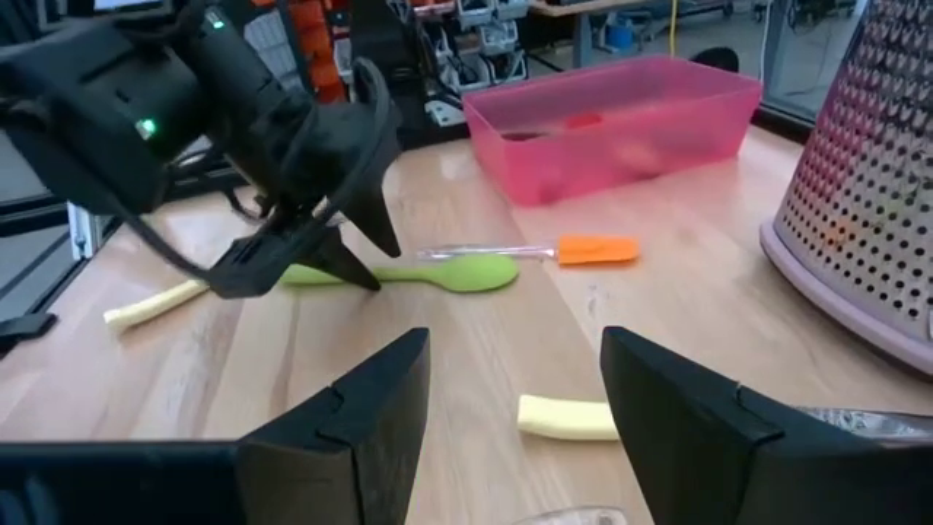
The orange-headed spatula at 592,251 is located 25.9 centimeters from the end effector's fingertips.
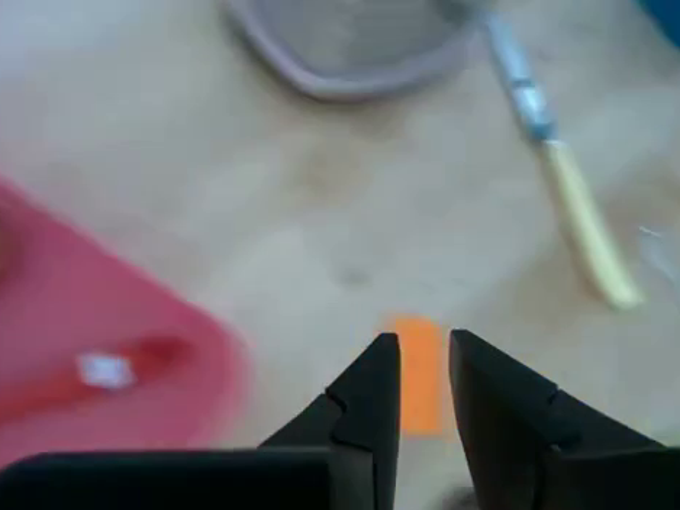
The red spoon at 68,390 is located 17.7 centimeters from the end effector's fingertips.
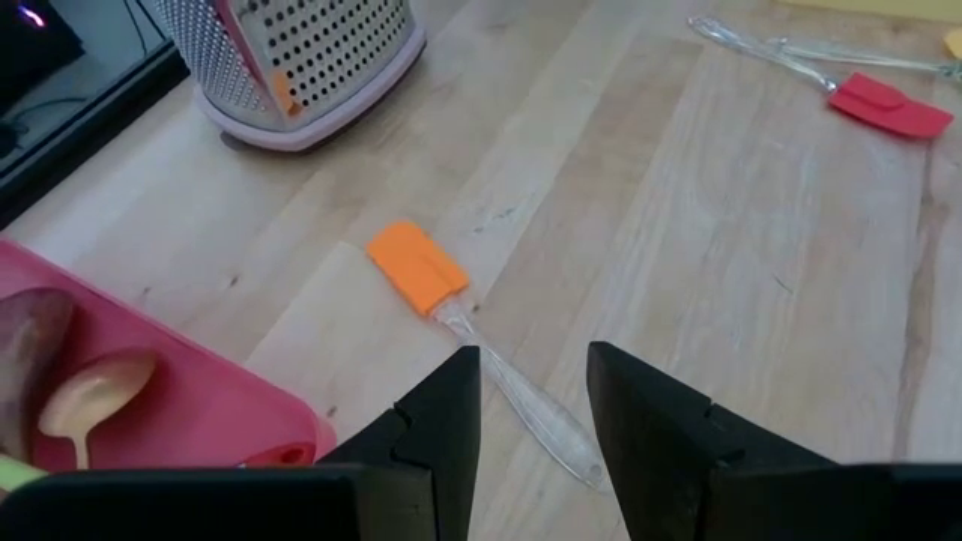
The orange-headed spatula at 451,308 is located 15.1 centimeters from the end effector's fingertips.
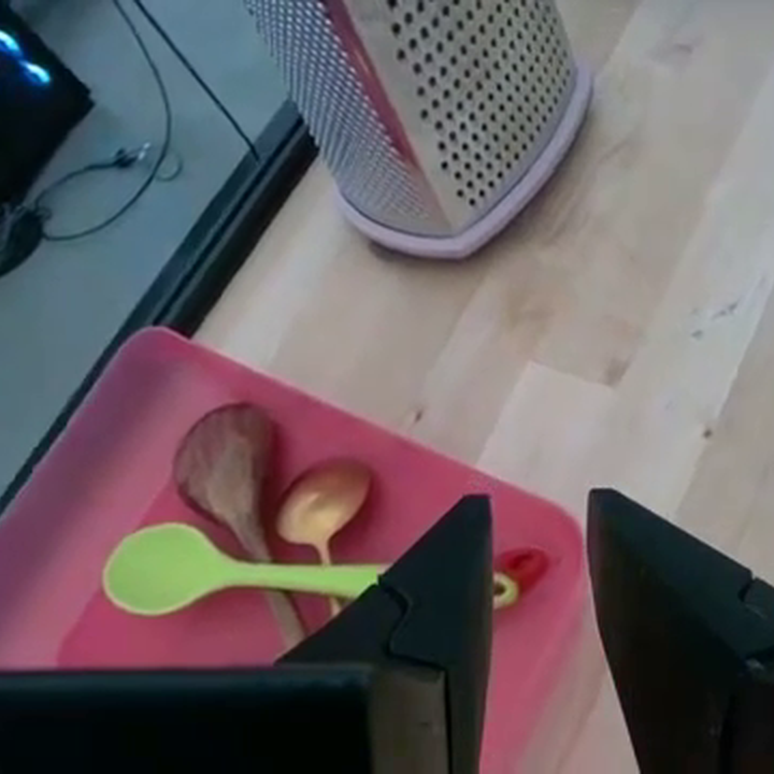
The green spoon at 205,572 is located 26.9 centimeters from the end effector's fingertips.
